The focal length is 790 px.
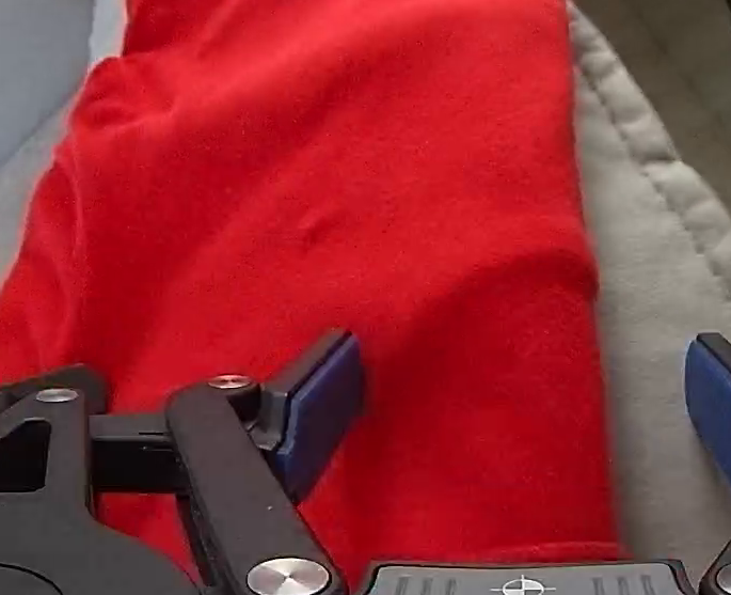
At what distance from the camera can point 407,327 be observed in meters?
0.16

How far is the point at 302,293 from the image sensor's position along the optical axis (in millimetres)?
177

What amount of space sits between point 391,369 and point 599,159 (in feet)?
0.28

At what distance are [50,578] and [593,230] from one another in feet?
0.51

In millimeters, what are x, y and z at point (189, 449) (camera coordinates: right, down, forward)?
(-20, 17, 87)

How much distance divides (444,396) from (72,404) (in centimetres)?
7.9

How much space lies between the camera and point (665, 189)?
19.2 cm

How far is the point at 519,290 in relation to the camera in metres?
0.15

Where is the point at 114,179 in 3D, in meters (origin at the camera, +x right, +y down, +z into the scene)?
(-0.074, -0.031, 0.222)

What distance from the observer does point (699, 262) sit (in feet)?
0.57

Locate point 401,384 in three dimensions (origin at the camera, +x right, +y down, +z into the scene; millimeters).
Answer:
(7, 17, 160)

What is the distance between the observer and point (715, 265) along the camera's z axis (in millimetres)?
174

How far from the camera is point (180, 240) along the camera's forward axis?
20.7cm

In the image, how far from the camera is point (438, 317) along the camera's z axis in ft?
0.52

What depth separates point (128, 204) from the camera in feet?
0.71

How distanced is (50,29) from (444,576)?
0.66 m

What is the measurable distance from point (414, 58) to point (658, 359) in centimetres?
9.4
